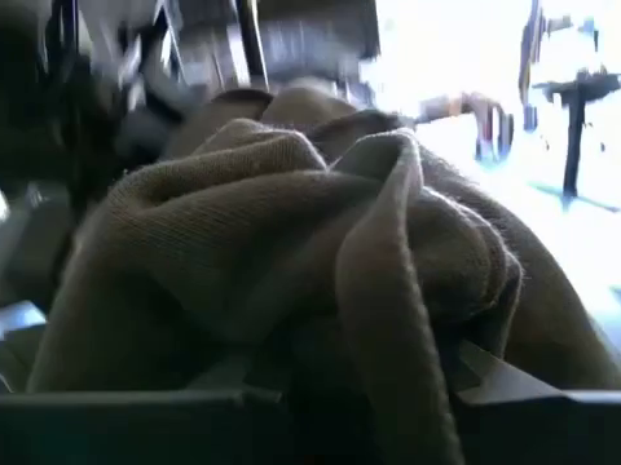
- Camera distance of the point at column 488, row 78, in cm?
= 313.9
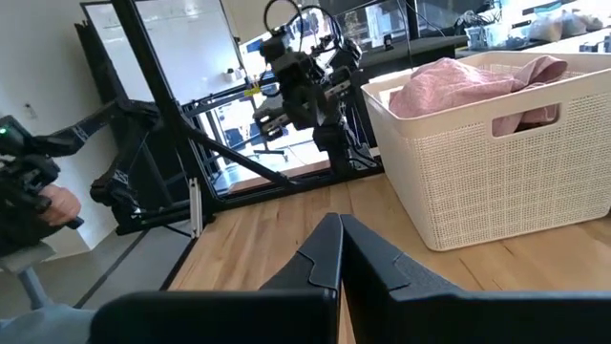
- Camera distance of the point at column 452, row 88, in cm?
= 49.7
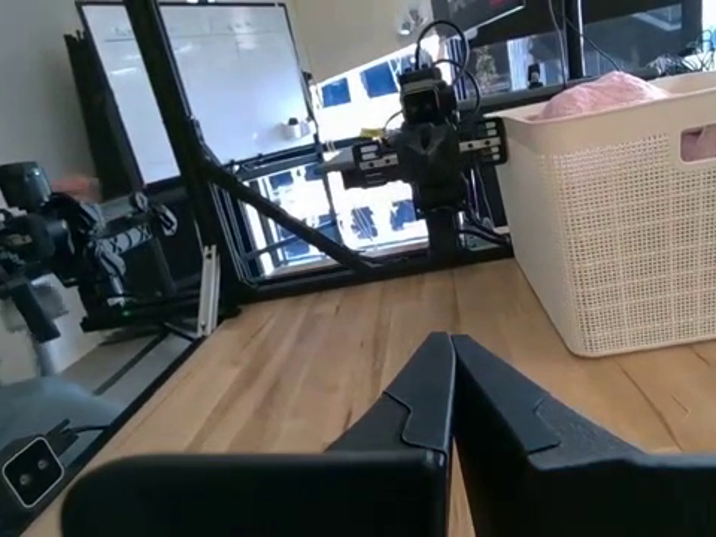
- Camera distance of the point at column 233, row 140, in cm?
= 319.8
